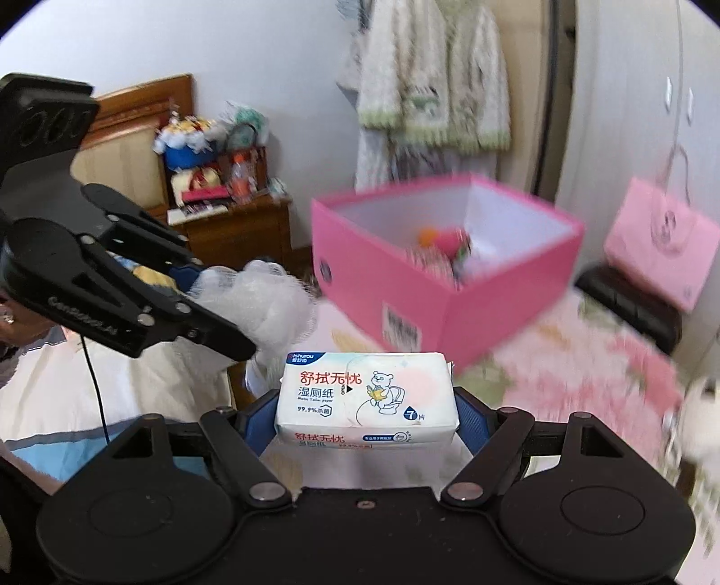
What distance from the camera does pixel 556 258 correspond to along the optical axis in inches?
12.43

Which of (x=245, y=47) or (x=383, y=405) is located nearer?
(x=383, y=405)

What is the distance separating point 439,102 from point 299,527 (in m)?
1.11

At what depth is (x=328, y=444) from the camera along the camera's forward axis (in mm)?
121

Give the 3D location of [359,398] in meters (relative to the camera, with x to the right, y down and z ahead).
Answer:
(-0.002, 0.031, 0.129)

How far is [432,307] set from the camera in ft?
0.80

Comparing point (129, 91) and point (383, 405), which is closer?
point (383, 405)

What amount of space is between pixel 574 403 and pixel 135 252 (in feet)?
1.24

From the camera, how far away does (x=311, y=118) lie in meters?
1.32

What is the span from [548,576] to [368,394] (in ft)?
0.33

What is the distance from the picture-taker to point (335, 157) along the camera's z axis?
1497 mm

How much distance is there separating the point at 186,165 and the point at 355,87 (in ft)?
2.57

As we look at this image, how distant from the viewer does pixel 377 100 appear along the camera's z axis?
0.82 metres

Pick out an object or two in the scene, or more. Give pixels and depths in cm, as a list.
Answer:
- wipes pack [367, 401]: 12.8 cm

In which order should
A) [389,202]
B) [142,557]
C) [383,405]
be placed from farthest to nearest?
1. [389,202]
2. [383,405]
3. [142,557]

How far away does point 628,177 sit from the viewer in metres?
0.69

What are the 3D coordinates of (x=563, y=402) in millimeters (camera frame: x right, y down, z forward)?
(192, 80, 277)

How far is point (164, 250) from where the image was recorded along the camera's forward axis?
6.83 inches
